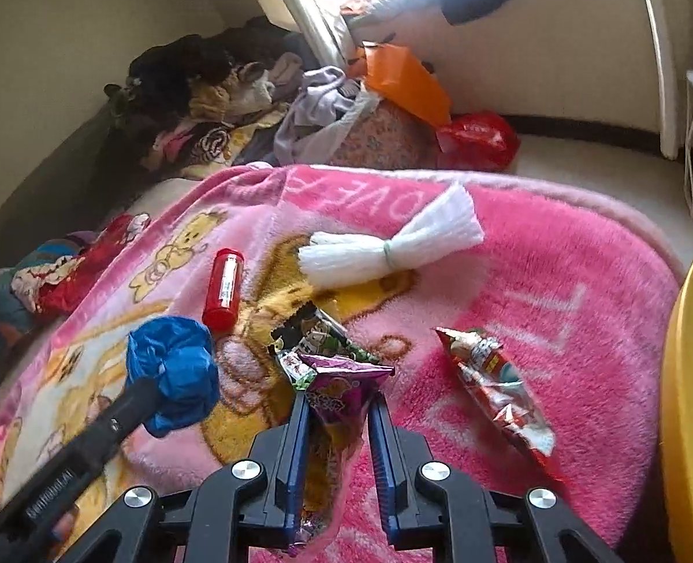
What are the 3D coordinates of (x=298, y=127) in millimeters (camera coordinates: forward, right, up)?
(1375, -197, 647)

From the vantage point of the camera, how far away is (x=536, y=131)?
4.154ft

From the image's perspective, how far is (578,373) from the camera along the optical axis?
150mm

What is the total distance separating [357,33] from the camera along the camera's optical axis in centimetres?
147.6

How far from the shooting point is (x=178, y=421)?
16.3 cm

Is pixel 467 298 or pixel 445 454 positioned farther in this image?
pixel 467 298

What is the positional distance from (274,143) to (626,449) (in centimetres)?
152.6

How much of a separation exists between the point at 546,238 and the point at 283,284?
0.23m

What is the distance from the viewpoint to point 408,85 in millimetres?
1242

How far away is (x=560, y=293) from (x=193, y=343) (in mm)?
218

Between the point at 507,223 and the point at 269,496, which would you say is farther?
the point at 507,223

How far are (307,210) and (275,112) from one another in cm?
144.8

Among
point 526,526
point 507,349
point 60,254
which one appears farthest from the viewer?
point 60,254

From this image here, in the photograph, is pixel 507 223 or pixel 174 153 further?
pixel 174 153

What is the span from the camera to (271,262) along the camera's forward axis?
337 millimetres

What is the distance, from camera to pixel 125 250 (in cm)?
68.9

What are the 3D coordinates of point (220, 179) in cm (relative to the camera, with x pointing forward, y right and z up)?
(69.4, -26.2, 22.0)

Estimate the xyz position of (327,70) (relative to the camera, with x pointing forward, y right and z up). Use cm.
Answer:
(132.0, -7.8, 90.6)

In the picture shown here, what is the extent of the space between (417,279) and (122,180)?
2.09 m

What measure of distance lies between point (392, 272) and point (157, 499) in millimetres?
230

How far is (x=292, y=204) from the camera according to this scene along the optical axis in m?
0.38

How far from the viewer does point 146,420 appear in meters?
0.15

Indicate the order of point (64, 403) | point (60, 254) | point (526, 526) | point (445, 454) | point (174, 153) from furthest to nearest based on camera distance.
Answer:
point (174, 153)
point (60, 254)
point (64, 403)
point (445, 454)
point (526, 526)
